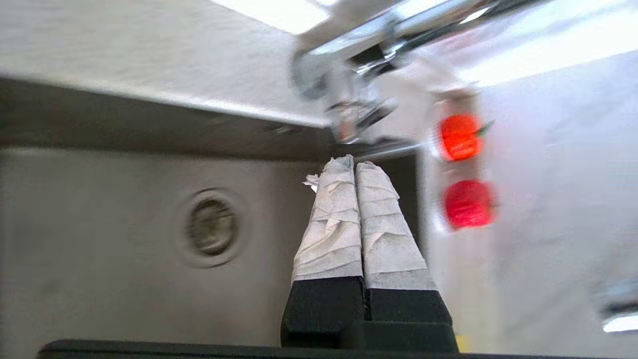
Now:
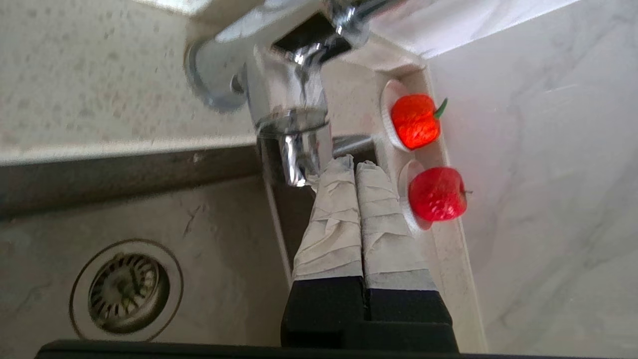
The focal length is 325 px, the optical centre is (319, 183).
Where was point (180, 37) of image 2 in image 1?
[290, 48]
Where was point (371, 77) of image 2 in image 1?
[424, 95]
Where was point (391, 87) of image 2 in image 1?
[442, 106]
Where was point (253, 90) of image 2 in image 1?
[329, 88]
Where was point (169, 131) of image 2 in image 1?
[273, 106]
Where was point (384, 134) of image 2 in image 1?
[427, 144]
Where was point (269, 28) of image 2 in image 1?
[347, 49]
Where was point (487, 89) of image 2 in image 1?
[529, 119]
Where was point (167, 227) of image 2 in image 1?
[245, 186]
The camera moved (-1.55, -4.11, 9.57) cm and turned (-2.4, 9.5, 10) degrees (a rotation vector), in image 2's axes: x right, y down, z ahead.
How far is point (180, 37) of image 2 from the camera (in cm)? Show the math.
In image 1: (290, 48)
Lens distortion: small
Corrected for the turn = (290, 48) rotated by (2.4, -9.5, -10) degrees = (208, 39)
Parallax in x = 208 − 180 = 28 px
Pixels from centre = 208 − 319 = -111 px
Depth = (focal length × move right − pixels from centre × move ahead) / parallax = (325 × (-1.55) − (-111) × 9.57) / 28 = (-503.75 − (-1062.27)) / 28 = 558.52 / 28 = 19.9 cm
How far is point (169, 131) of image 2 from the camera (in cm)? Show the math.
In image 1: (273, 106)
Lens distortion: small
Corrected for the turn = (273, 106) rotated by (2.4, -9.5, -10) degrees = (201, 102)
Parallax in x = 201 − 169 = 32 px
Pixels from centre = 201 − 319 = -118 px
Depth = (focal length × move right − pixels from centre × move ahead) / parallax = (325 × (-1.55) − (-118) × 9.57) / 32 = (-503.75 − (-1129.26)) / 32 = 625.51 / 32 = 19.5 cm
